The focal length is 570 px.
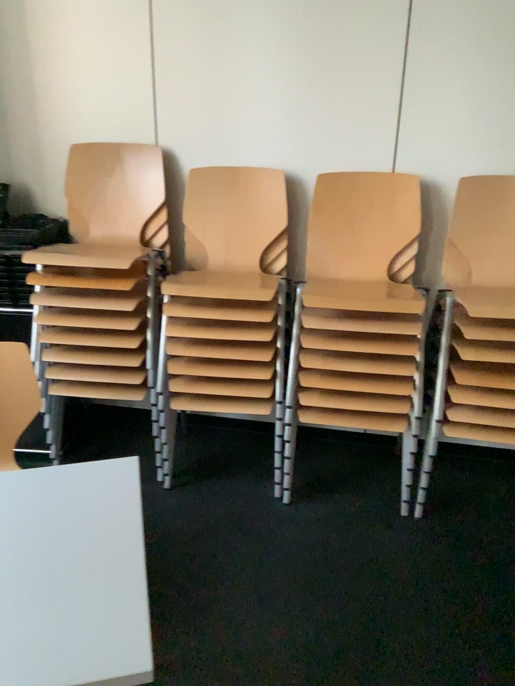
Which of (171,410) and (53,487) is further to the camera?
(171,410)

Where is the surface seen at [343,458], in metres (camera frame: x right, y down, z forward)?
(0.41, 0.58, 2.71)

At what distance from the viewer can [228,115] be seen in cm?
236

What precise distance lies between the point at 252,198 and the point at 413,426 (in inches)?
44.1

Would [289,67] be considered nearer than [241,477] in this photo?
Yes

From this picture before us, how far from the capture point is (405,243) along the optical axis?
231cm

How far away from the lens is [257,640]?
176 cm

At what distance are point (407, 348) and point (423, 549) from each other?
2.50ft

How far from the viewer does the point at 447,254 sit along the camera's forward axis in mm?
2299

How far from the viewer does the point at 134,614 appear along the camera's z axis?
97cm

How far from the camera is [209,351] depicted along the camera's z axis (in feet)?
7.07

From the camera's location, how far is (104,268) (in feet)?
6.84

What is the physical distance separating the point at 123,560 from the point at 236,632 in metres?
0.89

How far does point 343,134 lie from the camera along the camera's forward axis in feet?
7.57

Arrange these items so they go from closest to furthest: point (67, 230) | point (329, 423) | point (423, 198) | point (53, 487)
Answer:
point (53, 487), point (329, 423), point (423, 198), point (67, 230)

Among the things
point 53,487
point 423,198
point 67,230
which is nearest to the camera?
point 53,487

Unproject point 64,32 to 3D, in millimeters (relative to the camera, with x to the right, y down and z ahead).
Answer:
(-798, -1262, 2369)

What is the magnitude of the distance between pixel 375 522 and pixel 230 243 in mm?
1287

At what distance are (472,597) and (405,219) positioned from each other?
4.62 ft

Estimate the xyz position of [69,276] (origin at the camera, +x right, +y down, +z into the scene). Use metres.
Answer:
(-0.70, -0.22, 2.14)

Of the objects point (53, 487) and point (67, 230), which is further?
point (67, 230)

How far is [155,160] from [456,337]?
1.44m

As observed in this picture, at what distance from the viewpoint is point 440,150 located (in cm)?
226
